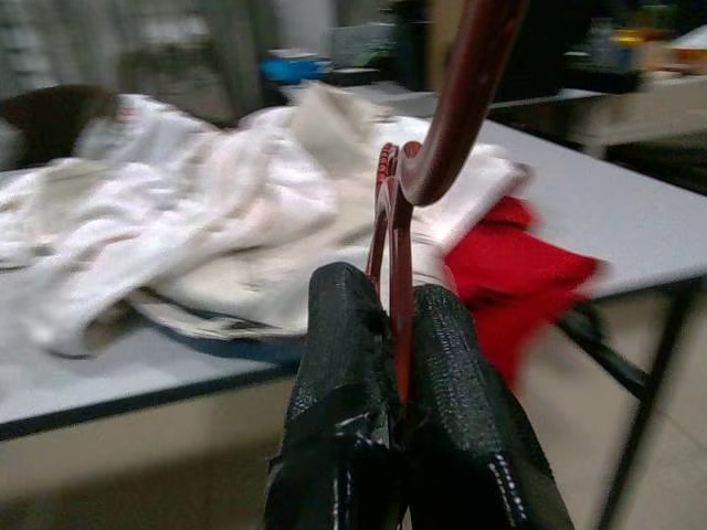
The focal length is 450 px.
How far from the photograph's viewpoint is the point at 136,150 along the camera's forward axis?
423 mm

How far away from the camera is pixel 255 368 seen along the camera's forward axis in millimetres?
269

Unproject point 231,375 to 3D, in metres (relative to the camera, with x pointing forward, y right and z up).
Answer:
(0.268, -0.076, -0.069)

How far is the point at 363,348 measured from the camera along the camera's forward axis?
66mm

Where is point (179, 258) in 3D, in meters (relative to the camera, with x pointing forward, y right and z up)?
(0.315, -0.126, 0.002)

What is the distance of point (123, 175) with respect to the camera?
0.398 meters

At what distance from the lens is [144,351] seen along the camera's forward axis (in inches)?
11.49

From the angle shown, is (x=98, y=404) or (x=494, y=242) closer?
(x=98, y=404)

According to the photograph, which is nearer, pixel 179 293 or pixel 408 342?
pixel 408 342

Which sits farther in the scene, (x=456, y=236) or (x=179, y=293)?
(x=456, y=236)

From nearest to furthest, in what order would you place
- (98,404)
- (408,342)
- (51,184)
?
(408,342), (98,404), (51,184)

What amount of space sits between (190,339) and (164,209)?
122 mm

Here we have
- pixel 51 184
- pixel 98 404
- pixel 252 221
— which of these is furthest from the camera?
pixel 51 184

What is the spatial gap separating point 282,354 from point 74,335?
0.143m

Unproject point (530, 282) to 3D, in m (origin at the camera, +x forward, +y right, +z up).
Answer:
(0.311, 0.123, -0.014)

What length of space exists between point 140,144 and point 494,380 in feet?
1.467

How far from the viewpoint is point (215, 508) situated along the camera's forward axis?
0.934m

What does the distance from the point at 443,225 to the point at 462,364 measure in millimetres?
331

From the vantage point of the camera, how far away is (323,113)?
1.539ft

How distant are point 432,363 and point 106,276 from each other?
11.73 inches

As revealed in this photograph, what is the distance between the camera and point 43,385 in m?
0.273

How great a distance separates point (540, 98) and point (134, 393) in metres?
1.012

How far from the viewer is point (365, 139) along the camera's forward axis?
1.588 feet
